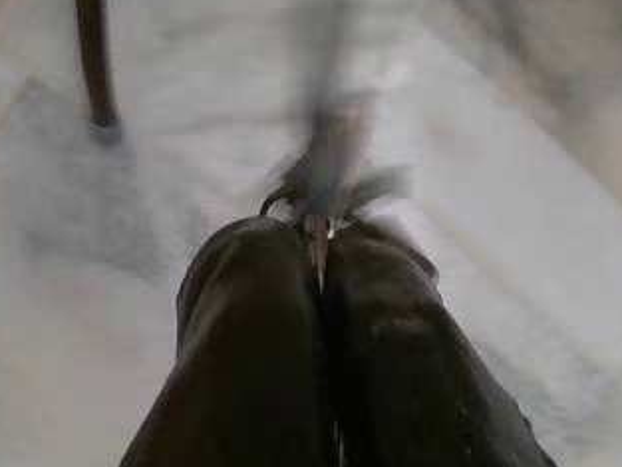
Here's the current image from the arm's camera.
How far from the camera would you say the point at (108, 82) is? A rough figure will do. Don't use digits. fifty-nine centimetres
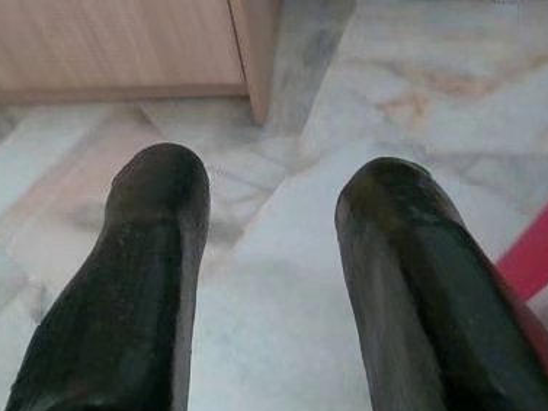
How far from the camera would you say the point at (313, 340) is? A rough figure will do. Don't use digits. seventy centimetres
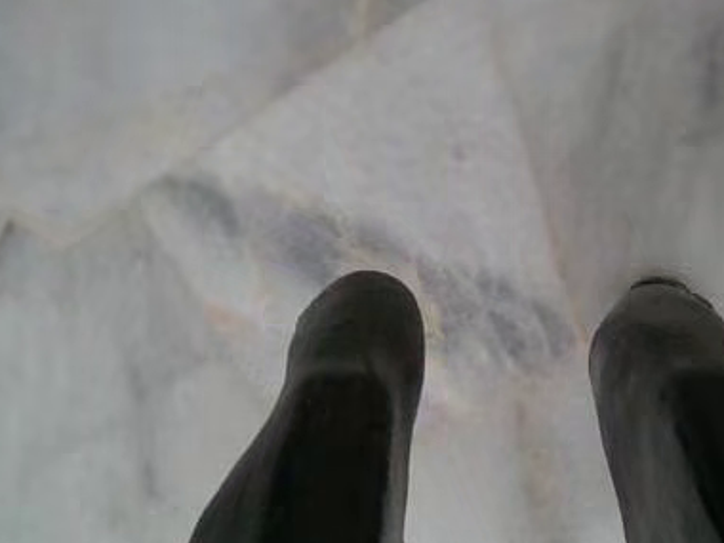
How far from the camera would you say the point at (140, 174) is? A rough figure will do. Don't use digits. seventy-three centimetres
